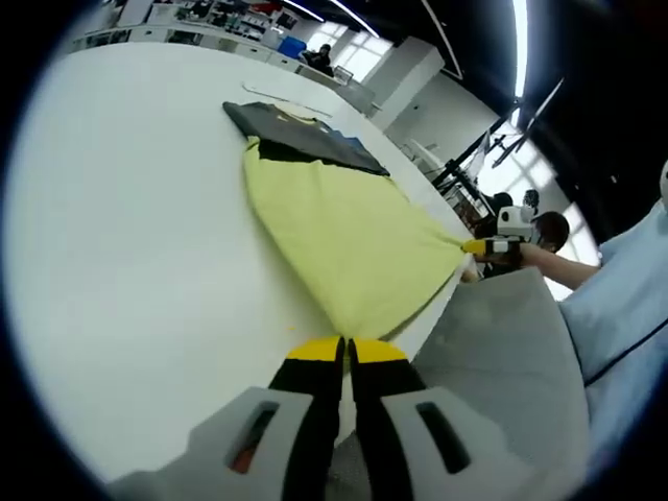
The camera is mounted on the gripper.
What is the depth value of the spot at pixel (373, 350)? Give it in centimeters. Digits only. 10
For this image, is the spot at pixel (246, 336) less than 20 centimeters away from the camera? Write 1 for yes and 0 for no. 1
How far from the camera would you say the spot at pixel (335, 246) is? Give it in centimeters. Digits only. 20
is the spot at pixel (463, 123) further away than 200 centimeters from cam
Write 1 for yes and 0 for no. 1
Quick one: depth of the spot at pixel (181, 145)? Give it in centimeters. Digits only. 17
